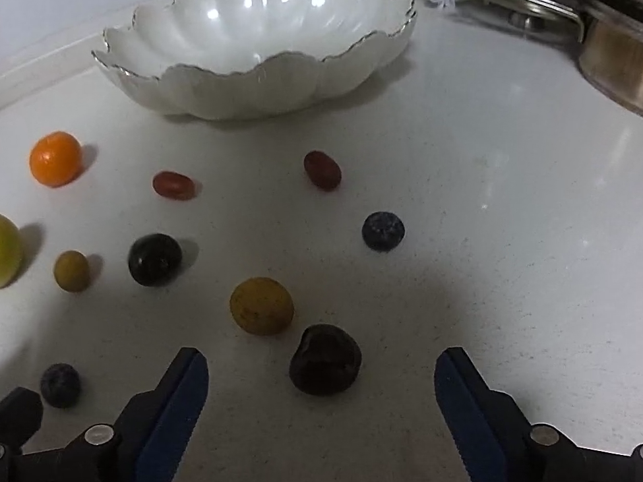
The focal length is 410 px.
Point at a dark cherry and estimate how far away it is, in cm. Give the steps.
Location: (322, 359)
Endpoints: (296, 349), (357, 376)
Apparent size = √((357 − 296)² + (376 − 349)²) = 67 px
Actual size ≈ 2.6 cm
Distance from the camera = focal length × actual size ÷ apparent size = 410 × 2.6 ÷ 67 = 15.9 cm
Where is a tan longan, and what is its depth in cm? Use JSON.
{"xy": [261, 305], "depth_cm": 16.8}
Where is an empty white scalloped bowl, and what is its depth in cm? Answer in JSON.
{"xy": [157, 53], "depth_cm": 35.7}
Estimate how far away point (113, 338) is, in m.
0.18
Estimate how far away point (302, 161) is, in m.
0.26
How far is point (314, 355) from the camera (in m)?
0.15
